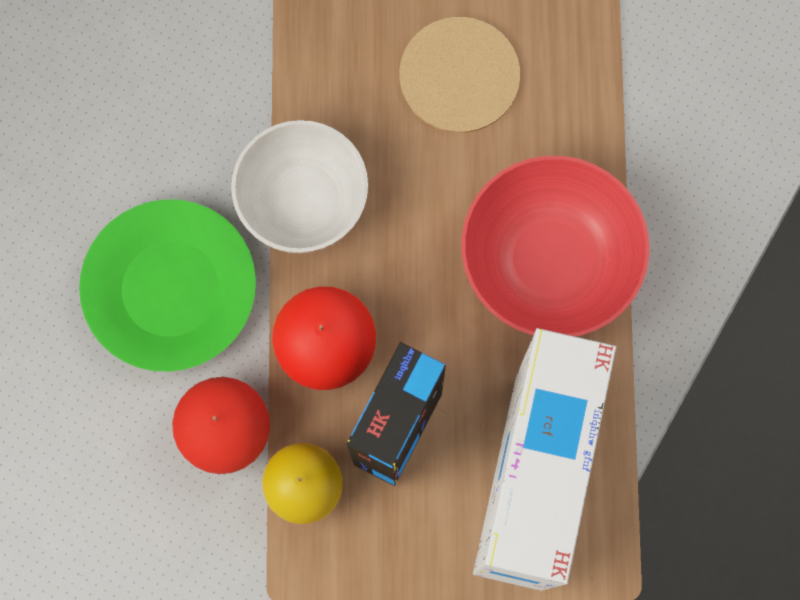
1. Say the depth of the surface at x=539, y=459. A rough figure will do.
1.0 meters
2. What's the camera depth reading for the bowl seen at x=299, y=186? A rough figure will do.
1.3 meters
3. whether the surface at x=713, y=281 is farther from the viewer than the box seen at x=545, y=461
yes
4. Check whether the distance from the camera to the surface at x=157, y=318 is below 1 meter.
no
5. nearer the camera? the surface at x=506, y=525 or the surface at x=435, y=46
the surface at x=506, y=525
